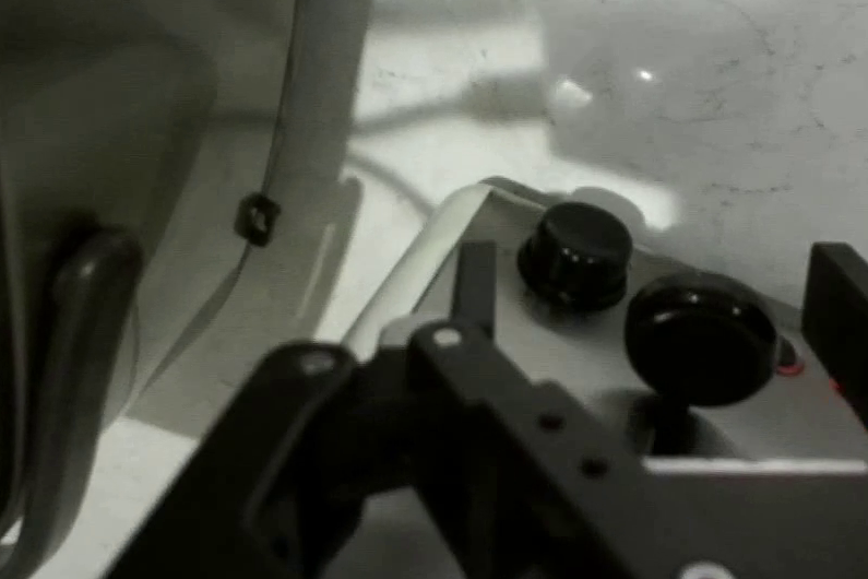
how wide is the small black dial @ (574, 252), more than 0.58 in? yes
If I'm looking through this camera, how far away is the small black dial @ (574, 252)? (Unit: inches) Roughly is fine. 8 in
